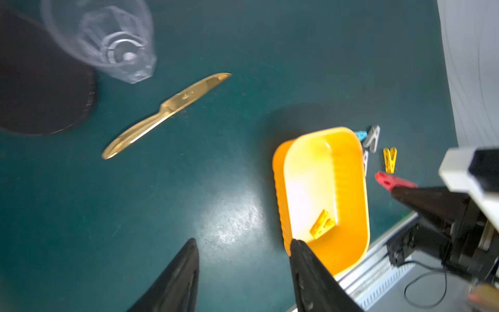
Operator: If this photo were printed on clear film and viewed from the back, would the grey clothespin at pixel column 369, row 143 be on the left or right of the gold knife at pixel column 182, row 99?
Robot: Left.
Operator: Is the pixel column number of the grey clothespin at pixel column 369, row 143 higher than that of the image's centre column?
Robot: Yes.
